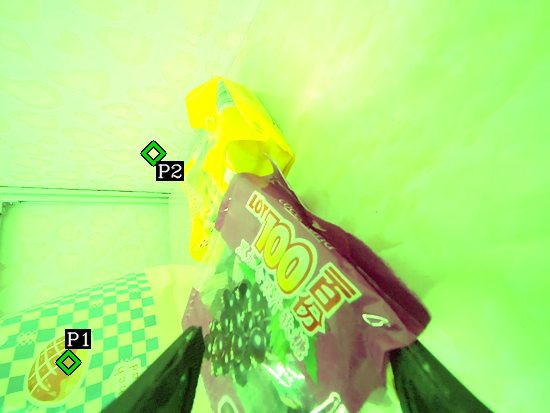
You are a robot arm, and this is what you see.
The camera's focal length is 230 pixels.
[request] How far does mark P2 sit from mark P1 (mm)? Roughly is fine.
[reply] approx. 462 millimeters
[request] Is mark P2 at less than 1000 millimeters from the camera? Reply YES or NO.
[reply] YES
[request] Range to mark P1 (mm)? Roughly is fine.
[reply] approx. 232 millimeters
